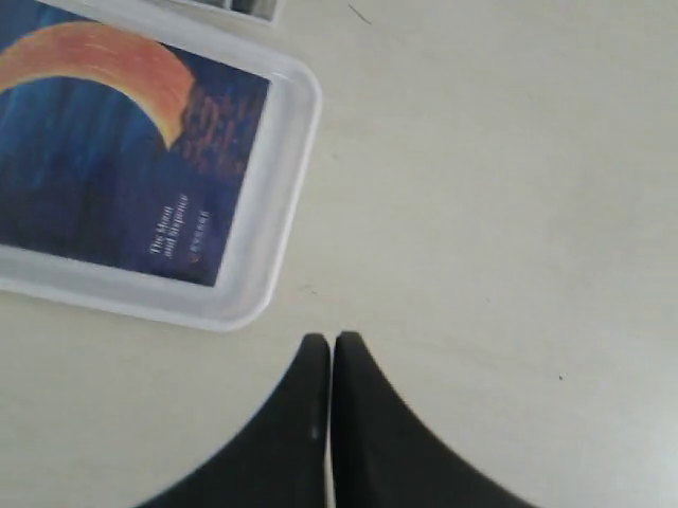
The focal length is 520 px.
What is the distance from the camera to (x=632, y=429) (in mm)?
429

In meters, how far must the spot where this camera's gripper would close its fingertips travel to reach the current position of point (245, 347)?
0.234

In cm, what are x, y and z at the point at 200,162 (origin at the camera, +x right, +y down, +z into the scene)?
(-9.0, -4.6, 34.5)

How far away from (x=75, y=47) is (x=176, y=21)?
6.6 cm

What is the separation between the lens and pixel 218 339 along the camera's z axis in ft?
1.109

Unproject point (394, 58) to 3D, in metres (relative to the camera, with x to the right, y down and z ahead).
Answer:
(0.045, -0.136, 0.411)

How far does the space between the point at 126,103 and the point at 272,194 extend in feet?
0.358

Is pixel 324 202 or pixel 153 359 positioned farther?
pixel 324 202

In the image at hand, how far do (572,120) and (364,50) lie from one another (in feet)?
0.643

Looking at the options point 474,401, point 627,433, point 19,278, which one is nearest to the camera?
point 19,278

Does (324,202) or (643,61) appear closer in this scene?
(324,202)

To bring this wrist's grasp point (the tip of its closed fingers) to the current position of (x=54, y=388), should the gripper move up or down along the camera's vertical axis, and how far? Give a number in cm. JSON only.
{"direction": "down", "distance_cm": 5.9}

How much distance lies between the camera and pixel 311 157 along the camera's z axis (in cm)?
37.7

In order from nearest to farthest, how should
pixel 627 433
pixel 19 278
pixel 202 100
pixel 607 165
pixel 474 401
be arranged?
pixel 19 278 < pixel 202 100 < pixel 474 401 < pixel 627 433 < pixel 607 165

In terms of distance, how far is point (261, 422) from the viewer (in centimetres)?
8.0

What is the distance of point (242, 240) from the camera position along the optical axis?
0.352 meters

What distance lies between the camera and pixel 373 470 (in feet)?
0.222

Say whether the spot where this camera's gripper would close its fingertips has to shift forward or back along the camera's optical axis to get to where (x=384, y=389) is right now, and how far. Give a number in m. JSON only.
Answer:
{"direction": "back", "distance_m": 0.028}

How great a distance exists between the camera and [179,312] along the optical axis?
0.330m

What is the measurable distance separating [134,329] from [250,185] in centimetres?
11.8

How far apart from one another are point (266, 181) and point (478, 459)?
252 mm

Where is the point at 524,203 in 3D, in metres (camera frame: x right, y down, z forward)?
(0.154, -0.024, 0.430)

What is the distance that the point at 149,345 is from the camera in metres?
0.324

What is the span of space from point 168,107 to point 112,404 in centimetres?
18.8

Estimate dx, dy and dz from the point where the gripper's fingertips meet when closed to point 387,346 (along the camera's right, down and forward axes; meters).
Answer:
(0.036, 0.050, 0.254)

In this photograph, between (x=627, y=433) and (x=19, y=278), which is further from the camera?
(x=627, y=433)

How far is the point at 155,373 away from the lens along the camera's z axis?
32.3 centimetres
